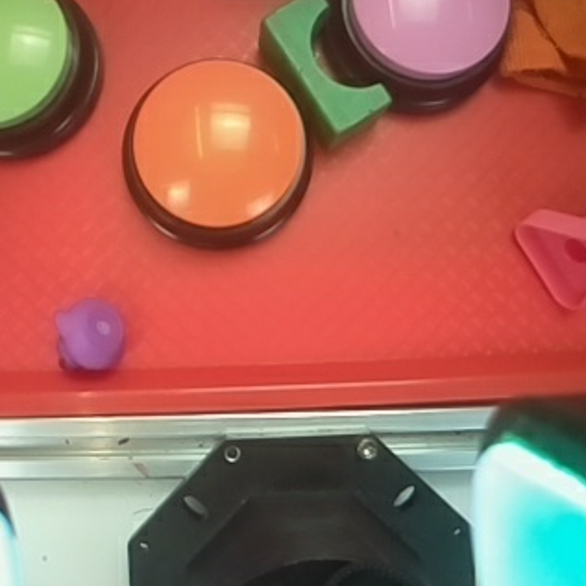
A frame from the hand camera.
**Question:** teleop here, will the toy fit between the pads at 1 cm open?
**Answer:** No

